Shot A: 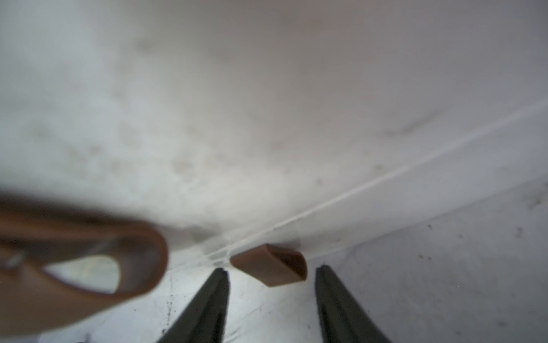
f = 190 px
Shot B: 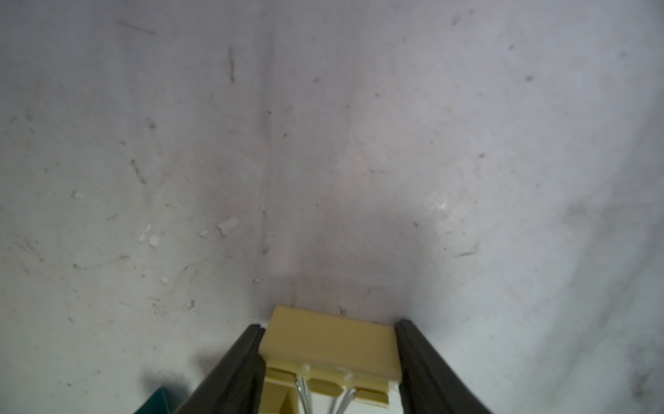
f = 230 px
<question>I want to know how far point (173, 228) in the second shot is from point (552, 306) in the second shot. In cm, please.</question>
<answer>15 centimetres</answer>
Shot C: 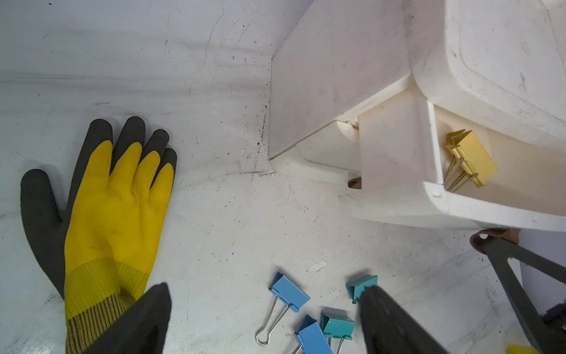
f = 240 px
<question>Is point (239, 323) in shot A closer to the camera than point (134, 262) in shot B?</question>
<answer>no</answer>
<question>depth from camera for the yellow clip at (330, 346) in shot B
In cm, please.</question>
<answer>8 centimetres</answer>
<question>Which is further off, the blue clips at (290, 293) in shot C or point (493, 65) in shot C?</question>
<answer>the blue clips at (290, 293) in shot C</answer>
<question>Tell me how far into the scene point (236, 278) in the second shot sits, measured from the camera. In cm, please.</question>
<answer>10 centimetres</answer>
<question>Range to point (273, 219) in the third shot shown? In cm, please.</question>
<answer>35 centimetres</answer>
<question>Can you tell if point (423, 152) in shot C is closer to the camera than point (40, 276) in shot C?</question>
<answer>yes</answer>
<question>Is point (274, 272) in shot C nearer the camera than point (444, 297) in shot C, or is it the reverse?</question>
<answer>point (274, 272) in shot C</answer>
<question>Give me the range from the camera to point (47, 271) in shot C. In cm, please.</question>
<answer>22 centimetres</answer>
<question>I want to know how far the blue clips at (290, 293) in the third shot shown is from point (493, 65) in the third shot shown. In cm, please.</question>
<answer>31 centimetres</answer>
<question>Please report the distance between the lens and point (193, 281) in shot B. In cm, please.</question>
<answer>10 centimetres</answer>
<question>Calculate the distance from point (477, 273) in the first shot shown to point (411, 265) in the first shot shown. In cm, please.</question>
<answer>2 centimetres</answer>
